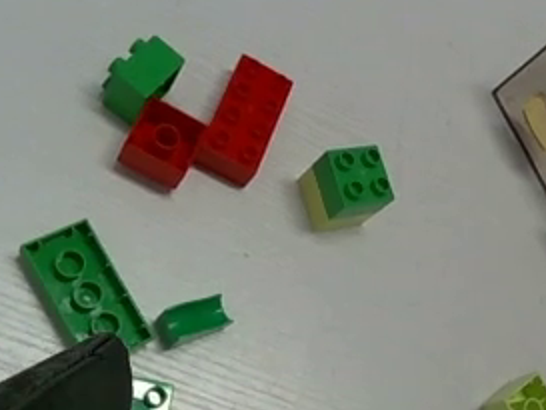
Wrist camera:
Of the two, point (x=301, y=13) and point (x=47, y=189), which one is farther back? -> point (x=301, y=13)
